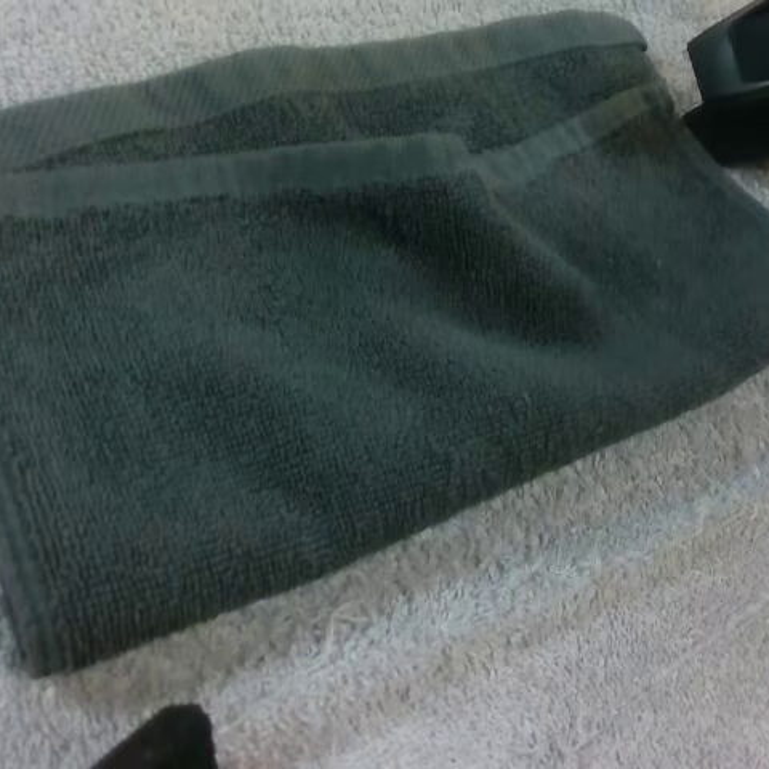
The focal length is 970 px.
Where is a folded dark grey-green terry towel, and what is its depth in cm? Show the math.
Location: (364, 321)
Edge pixels: (266, 48), (443, 517)
Apparent size = √((443 - 266)² + (517 - 48)²) = 501 px
Actual size ≈ 14.7 cm
Distance = focal length · actual size / apparent size = 970 · 14.7 / 501 = 28.5 cm
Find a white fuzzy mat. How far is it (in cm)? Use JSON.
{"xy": [683, 609], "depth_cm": 30.4}
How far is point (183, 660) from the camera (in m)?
0.231
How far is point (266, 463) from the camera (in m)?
0.244
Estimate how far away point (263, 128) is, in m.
0.279
